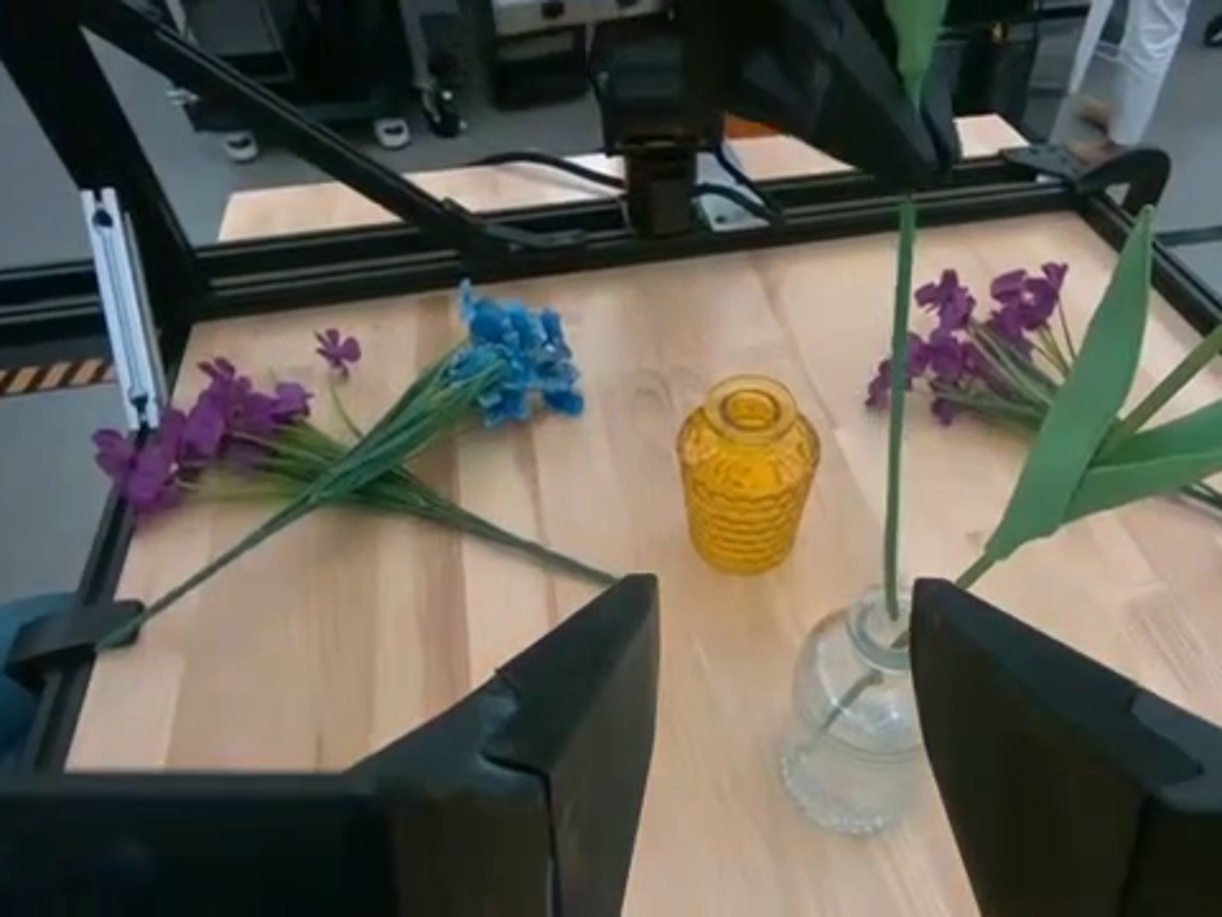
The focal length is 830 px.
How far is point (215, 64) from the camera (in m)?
0.490
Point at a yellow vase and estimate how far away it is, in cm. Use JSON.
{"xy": [747, 472], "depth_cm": 39.6}
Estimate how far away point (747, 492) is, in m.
0.398
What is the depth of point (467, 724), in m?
0.064
